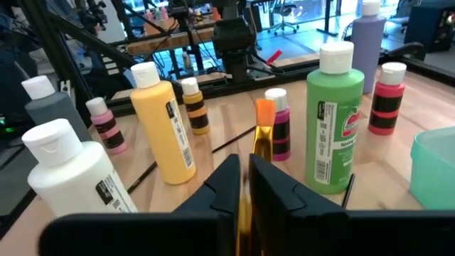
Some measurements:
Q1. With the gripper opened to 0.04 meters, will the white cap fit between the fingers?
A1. yes

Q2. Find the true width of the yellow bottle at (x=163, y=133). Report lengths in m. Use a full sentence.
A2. The real width of the yellow bottle at (x=163, y=133) is roughly 0.046 meters.

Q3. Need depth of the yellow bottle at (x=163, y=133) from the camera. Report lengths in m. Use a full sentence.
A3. Seen from the camera, the yellow bottle at (x=163, y=133) lies at a depth of 0.275 meters.

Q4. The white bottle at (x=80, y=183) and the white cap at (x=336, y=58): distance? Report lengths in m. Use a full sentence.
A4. Going straight from the white bottle at (x=80, y=183) to the white cap covers 0.219 meters.

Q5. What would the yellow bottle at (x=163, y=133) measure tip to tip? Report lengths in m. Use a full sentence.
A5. Taking its longest dimension, the yellow bottle at (x=163, y=133) measures about 0.164 meters.

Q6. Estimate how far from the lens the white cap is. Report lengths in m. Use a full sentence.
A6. The camera is separated from the white cap by 0.197 meters.

